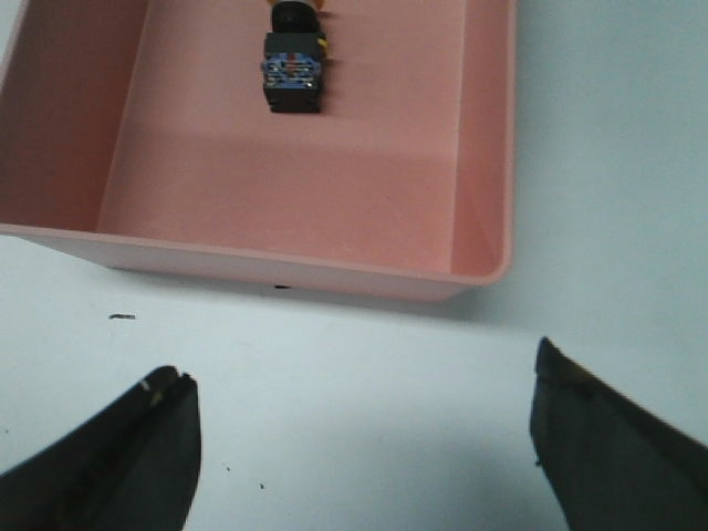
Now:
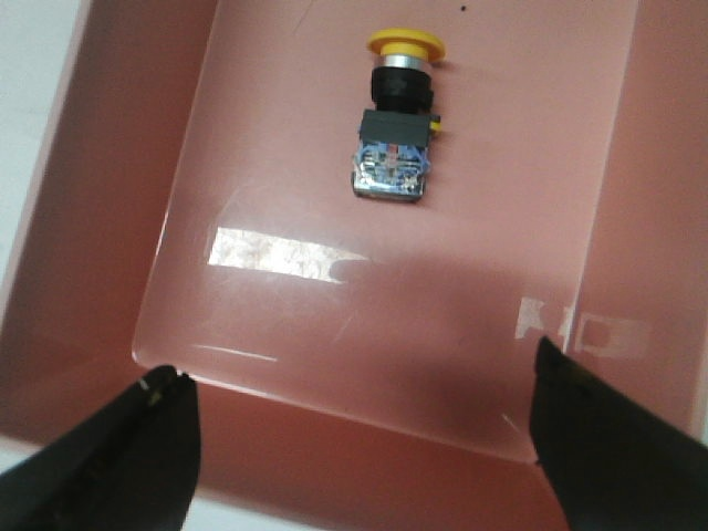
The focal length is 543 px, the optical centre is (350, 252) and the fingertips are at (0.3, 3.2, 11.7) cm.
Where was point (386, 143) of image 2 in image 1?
[285, 53]
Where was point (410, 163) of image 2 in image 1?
[306, 66]
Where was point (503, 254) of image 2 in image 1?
[395, 142]
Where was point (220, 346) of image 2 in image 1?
[168, 238]
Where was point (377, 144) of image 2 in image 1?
[278, 55]
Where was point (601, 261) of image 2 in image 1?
[469, 141]
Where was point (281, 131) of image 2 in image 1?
[207, 72]
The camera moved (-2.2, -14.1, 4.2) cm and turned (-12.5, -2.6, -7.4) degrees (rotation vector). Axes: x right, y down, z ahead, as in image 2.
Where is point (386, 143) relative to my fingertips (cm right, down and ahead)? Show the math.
In image 1: (285, 53)
Lens distortion: small
With the camera's turn undone = (285, 53) rotated by (12.5, 2.6, 7.4) degrees = (341, -100)
Shift in y = -100 − 143 = -243 px
Pixels from centre = -100 − 252 = -352 px
Depth = (focal length × move down − pixels from centre × move ahead) / shift = (543 × (-14.1) − (-352) × 4.2) / (-243) = (-7656.3 − (-1478.4)) / (-243) = -6177.9 / (-243) = 25.4 cm
Right of the camera = (x − centre x) × depth / focal length = (386 − 350) × 25.4 / 543 = 1.7 cm
Down from the camera = (y − centre y) × depth / focal length = (143 − 252) × 25.4 / 543 = -5.1 cm
From the fingertips = (right, down, depth) − fingertips = (1.7, -5.1, 25.4) − (0.3, 3.2, 11.7) = (1.4, -8.3, 13.7) cm
Between the fingers? no
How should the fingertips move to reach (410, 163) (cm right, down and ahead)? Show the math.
In image 1: (306, 66)
Lens distortion: small
With the camera's turn undone = (306, 66) rotated by (12.5, 2.6, 7.4) degrees = (362, -82)
Shift in y = -82 − 163 = -245 px
Pixels from centre = -82 − 252 = -334 px
Depth = (focal length × move down − pixels from centre × move ahead) / shift = (543 × (-14.1) − (-334) × 4.2) / (-245) = (-7656.3 − (-1402.8)) / (-245) = -6253.5 / (-245) = 25.5 cm
Right of the camera = (x − centre x) × depth / focal length = (410 − 350) × 25.5 / 543 = 2.8 cm
Down from the camera = (y − centre y) × depth / focal length = (163 − 252) × 25.5 / 543 = -4.2 cm
From the fingertips = (right, down, depth) − fingertips = (2.8, -4.2, 25.5) − (0.3, 3.2, 11.7) = (2.5, -7.4, 13.8) cm
Between the fingers? no
